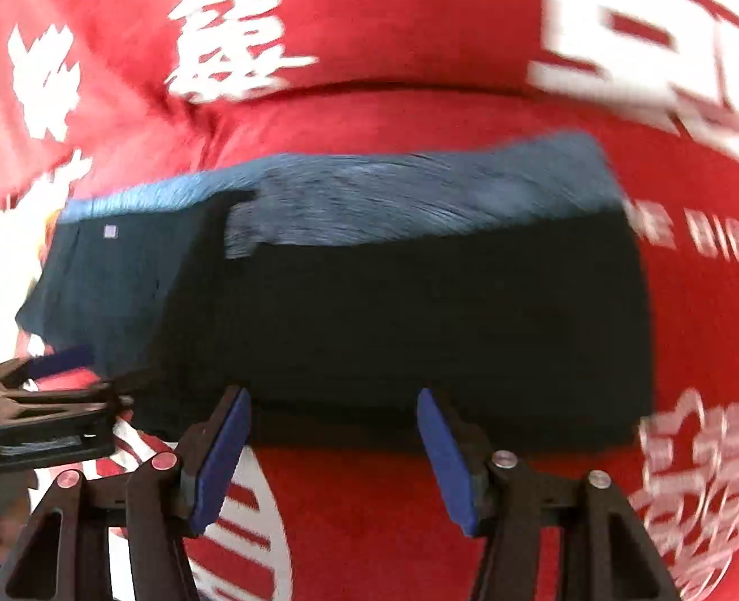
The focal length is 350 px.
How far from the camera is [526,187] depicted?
157mm

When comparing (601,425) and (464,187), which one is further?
(464,187)

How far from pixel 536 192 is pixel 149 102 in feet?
1.271

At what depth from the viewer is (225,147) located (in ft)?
1.026

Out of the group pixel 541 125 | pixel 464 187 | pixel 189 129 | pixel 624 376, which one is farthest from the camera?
pixel 189 129

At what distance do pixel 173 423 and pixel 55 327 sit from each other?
0.769ft

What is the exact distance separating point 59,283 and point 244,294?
0.277 metres

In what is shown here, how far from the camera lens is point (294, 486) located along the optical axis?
179 mm

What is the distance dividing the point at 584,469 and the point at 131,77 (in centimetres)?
52.1

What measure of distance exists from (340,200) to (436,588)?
0.759 ft

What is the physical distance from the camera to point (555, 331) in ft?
0.461

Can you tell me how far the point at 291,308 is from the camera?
0.176 m

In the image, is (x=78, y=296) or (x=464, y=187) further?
(x=78, y=296)

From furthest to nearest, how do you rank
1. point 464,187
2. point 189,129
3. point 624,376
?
point 189,129
point 464,187
point 624,376

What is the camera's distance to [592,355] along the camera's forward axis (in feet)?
0.436

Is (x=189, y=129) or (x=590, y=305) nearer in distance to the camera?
(x=590, y=305)

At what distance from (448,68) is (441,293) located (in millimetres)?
190

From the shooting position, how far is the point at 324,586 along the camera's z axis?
0.527 ft

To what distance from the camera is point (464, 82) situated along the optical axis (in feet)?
0.762

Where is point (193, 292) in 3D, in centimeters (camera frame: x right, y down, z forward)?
(-11.3, -0.5, 20.4)

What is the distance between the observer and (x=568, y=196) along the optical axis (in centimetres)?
15.0

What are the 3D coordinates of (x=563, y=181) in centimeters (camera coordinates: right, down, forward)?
(10.1, -6.1, 15.2)

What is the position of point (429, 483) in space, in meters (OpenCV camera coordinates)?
(0.034, 0.098, 0.169)
